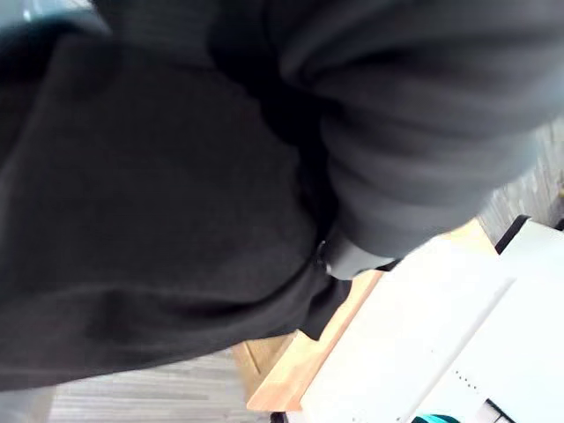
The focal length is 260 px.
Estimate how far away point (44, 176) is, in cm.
6.3
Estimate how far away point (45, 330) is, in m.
0.07
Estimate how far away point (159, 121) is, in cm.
6.8
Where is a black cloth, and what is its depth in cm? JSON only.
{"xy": [159, 235], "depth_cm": 6.9}
